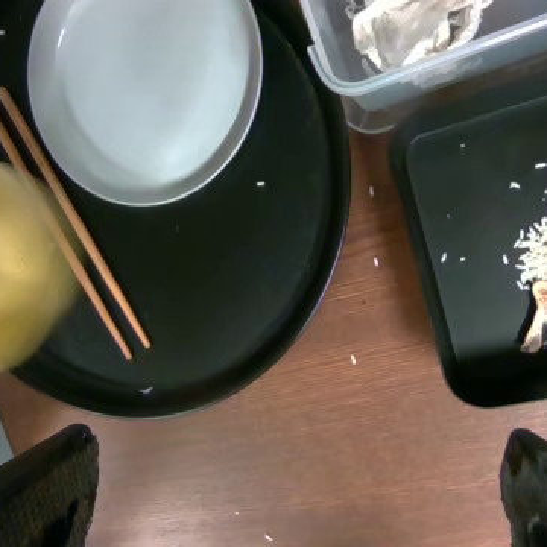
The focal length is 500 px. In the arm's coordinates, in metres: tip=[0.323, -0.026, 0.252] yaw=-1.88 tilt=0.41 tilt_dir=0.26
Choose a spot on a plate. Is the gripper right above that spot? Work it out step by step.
Plate: pixel (146, 67)
Where the gripper would land: (383, 292)
Error right in the image ≈ -0.176 m
Error up in the image ≈ 0.164 m
Image right, in the arm's axes = (cos(yaw), sin(yaw)) = (cos(-1.88), sin(-1.88)) = (-0.304, -0.953)
Image up, in the arm's axes = (-sin(yaw), cos(yaw)) = (0.953, -0.304)
Move = error right · image right + error up · image up = -0.176 · (-0.304, -0.953) + 0.164 · (0.953, -0.304) = (0.210, 0.118) m
New position = tip + move = (0.323, -0.026) + (0.210, 0.118) = (0.533, 0.092) m
Length of the move = √(0.210² + 0.118²) = 0.241 m
Lined up (within 0.02 m)? 0.241 ≥ 0.02, so no
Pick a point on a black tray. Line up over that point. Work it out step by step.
Black tray: pixel (221, 257)
Where the gripper would land: (383, 292)
Error right in the image ≈ -0.121 m
Error up in the image ≈ 0.023 m
Image right, in the arm's axes = (cos(yaw), sin(yaw)) = (cos(-1.88), sin(-1.88)) = (-0.304, -0.953)
Image up, in the arm's axes = (-sin(yaw), cos(yaw)) = (0.953, -0.304)
Move = error right · image right + error up · image up = -0.121 · (-0.304, -0.953) + 0.023 · (0.953, -0.304) = (0.059, 0.108) m
New position = tip + move = (0.323, -0.026) + (0.059, 0.108) = (0.382, 0.082) m
Length of the move = √(0.059² + 0.108²) = 0.123 m
Already lined up (within 0.02 m)? 0.123 ≥ 0.02, so no
